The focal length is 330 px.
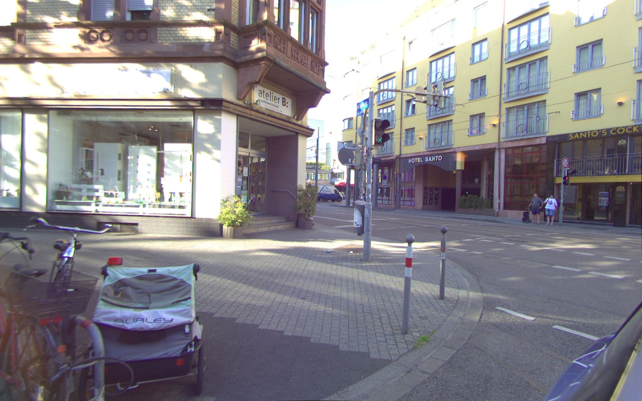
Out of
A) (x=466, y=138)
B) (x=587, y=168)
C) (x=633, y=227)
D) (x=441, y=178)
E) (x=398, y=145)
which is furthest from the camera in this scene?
(x=441, y=178)

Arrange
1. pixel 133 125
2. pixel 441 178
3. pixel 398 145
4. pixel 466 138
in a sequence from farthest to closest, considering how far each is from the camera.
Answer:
pixel 441 178, pixel 398 145, pixel 466 138, pixel 133 125

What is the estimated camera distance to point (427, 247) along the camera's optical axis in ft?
30.3

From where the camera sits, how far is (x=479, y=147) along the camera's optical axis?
2572cm

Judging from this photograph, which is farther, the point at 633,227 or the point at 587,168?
the point at 587,168

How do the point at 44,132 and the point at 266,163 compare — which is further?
the point at 266,163

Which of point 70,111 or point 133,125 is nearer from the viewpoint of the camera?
point 70,111

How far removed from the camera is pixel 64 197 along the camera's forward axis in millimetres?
9172

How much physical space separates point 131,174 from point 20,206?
9.40ft

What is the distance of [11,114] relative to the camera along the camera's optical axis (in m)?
9.52

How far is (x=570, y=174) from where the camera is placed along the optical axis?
18537 mm

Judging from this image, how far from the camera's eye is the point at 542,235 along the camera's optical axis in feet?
41.0

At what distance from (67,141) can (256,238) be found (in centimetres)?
633

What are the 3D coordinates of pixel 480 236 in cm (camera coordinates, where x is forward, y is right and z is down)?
(1174, 579, 135)

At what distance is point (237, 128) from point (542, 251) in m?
9.46

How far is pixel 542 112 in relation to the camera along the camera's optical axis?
2185cm

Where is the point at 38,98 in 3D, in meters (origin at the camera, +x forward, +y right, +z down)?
(8.78, -7.35, -2.51)

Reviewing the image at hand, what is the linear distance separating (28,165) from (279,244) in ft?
23.8

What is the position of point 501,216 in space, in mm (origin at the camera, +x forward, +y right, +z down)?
(23203, 12935, 1300)

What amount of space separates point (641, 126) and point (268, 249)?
21.1m

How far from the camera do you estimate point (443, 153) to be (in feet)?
92.7

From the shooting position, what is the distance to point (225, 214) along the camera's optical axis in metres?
8.50

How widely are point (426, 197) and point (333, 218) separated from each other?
59.4 feet
